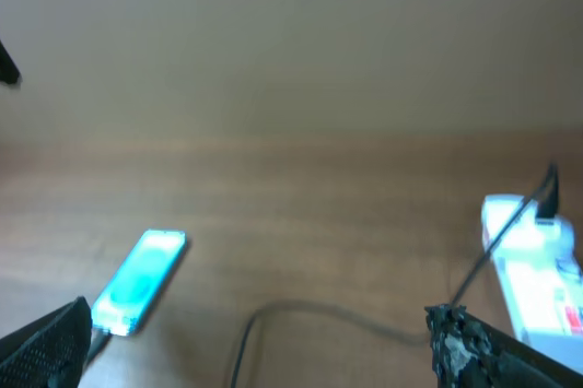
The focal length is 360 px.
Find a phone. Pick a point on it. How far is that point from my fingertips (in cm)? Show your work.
Where the fingertips would meet: pixel (261, 320), depth ≈ 9.5 cm
Phone: pixel (128, 300), depth ≈ 40.9 cm
Forward = object depth − fingertip depth = 40.9 − 9.5 = 31.4 cm
Right of the fingertips ≈ -15.5 cm
Down from the fingertips ≈ 9.2 cm
Straight-line distance = √(forward² + right² + down²) = √(31.4² + (-15.5)² + 9.2²) = 36.2 cm
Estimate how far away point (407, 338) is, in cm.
33.0
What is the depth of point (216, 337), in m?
0.362
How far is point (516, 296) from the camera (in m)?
0.324
